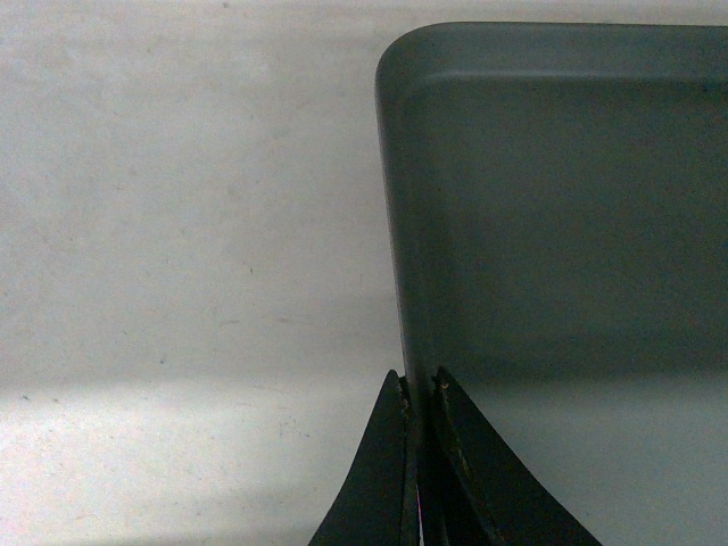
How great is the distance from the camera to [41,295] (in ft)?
0.472

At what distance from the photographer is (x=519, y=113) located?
16.2 cm

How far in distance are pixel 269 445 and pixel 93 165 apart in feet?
0.424

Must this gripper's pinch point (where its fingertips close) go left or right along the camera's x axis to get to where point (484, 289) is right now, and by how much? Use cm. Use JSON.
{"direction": "right", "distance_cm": 2.1}

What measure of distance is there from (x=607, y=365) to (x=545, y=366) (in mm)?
17

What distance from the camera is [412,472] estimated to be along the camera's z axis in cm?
7.1

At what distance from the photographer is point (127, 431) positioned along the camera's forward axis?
0.126 metres

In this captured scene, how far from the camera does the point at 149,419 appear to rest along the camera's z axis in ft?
0.418

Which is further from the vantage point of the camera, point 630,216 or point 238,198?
point 238,198

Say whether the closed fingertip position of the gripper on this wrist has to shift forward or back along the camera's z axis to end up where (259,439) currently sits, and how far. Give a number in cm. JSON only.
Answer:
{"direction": "forward", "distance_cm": 2.4}

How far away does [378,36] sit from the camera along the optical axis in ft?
0.747

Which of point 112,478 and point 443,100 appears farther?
point 443,100

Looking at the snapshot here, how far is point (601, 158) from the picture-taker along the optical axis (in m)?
0.152

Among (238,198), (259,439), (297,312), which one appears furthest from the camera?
(238,198)

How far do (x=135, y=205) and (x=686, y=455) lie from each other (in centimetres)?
18.1

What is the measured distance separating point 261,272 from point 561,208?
0.097 m

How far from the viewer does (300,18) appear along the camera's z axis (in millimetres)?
232

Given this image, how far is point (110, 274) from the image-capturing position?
14.9 cm

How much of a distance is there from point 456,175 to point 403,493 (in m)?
0.105

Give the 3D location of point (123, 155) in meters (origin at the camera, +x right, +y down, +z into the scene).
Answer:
(-0.097, -0.050, 0.179)

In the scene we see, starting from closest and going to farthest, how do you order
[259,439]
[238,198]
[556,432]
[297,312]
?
[556,432], [259,439], [297,312], [238,198]

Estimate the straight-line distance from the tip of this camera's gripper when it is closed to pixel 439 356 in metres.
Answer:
0.015

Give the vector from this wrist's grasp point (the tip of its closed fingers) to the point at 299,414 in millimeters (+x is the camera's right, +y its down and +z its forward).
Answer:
(-29, 14, 28)

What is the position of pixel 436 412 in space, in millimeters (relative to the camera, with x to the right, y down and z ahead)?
(12, 25, 87)

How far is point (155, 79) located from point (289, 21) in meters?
0.074

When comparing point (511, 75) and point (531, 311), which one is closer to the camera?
point (531, 311)

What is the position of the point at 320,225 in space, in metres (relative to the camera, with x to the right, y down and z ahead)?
(-0.019, -0.020, 0.163)
